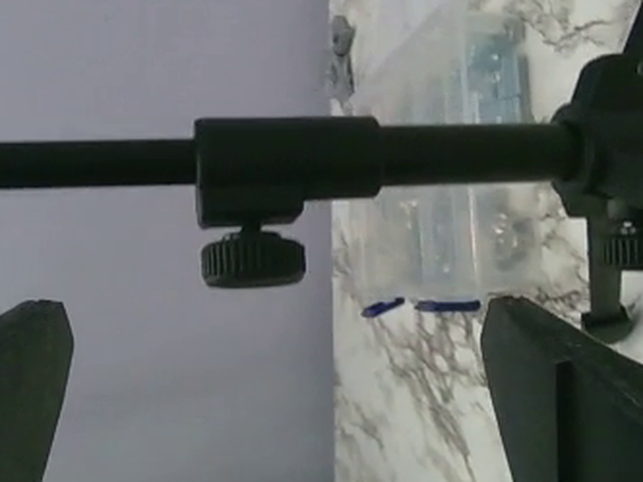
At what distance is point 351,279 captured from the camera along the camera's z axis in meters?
0.707

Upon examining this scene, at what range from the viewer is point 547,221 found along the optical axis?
13.26 inches

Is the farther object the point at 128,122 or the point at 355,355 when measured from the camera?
the point at 128,122

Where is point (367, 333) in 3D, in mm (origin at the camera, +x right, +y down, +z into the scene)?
(39, 79, 657)

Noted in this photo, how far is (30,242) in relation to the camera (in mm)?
770

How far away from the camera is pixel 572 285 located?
31.9 centimetres

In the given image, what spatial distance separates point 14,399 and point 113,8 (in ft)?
2.319

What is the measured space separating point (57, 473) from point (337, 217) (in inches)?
15.91

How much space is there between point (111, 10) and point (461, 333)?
51.4 centimetres

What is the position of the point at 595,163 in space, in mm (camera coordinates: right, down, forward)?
(61, -17, 169)

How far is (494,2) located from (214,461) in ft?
2.028

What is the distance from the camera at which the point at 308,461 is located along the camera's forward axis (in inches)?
33.60

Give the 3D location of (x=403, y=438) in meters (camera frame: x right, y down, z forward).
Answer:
(0.060, 0.145, 0.566)

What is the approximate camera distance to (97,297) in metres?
0.789

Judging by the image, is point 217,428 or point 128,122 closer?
point 128,122

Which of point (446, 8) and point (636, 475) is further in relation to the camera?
point (446, 8)

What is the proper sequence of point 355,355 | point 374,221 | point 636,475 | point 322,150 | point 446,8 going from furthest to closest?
point 355,355 → point 374,221 → point 446,8 → point 322,150 → point 636,475

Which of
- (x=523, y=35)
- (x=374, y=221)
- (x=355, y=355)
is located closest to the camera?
(x=523, y=35)

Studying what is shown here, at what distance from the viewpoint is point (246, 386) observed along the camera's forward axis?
829mm

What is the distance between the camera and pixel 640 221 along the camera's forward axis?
0.176 metres

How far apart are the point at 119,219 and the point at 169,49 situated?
0.599 ft

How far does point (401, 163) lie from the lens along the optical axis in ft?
0.548

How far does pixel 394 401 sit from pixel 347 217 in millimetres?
196
